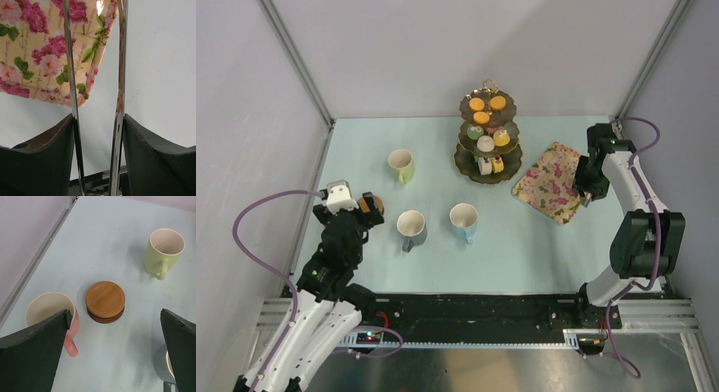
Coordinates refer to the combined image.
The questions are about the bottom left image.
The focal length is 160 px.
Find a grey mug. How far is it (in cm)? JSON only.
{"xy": [160, 367], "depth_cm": 27.5}
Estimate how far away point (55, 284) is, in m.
0.405
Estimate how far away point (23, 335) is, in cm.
8.9
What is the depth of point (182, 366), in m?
0.101
